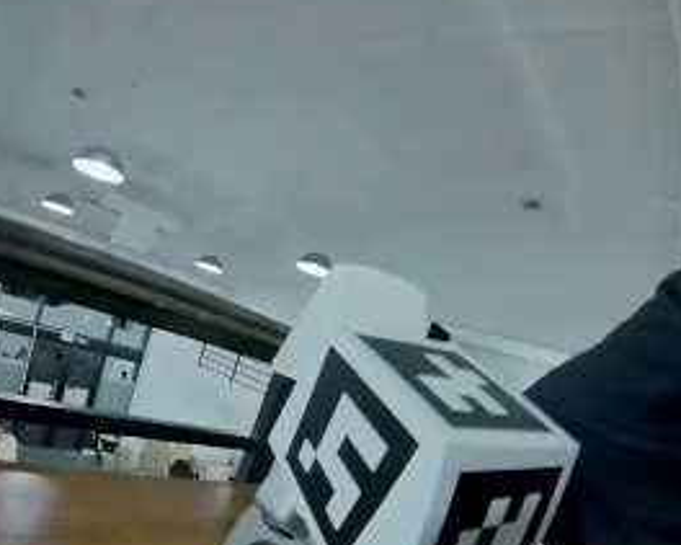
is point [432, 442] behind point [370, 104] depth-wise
no
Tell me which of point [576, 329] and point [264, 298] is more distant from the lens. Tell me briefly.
Farther: point [264, 298]
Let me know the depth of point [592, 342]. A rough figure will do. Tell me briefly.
495 centimeters or so.
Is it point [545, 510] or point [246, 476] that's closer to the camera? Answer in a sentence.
Point [545, 510] is nearer the lens.
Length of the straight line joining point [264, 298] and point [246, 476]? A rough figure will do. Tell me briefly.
767 centimeters or so.
